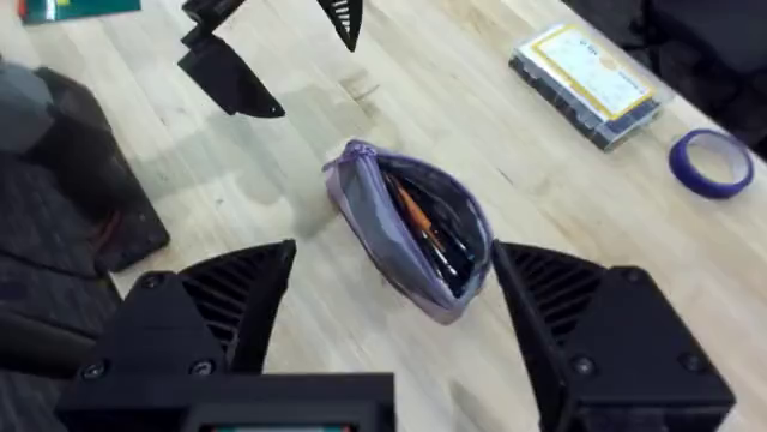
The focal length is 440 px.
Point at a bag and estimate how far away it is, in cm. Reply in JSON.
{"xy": [381, 181], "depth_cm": 46.3}
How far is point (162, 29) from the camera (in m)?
0.644
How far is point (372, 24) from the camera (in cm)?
67.5
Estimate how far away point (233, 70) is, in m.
0.373
